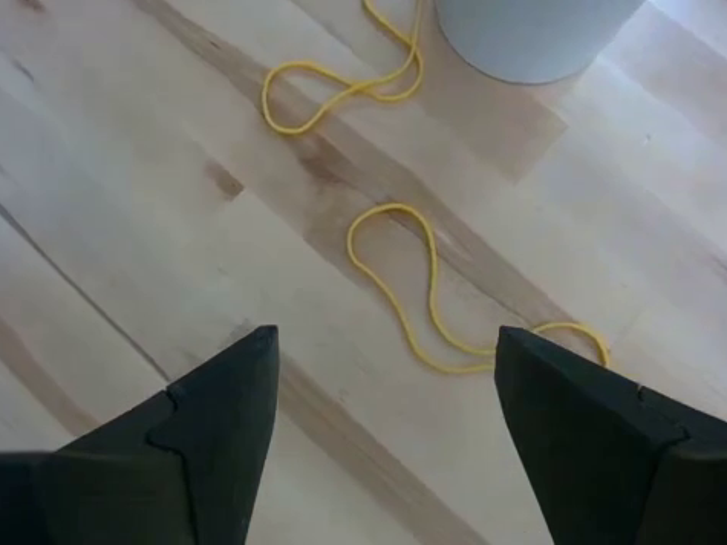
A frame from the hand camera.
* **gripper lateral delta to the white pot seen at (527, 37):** 66 millimetres right
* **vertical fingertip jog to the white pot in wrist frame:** 74 millimetres up
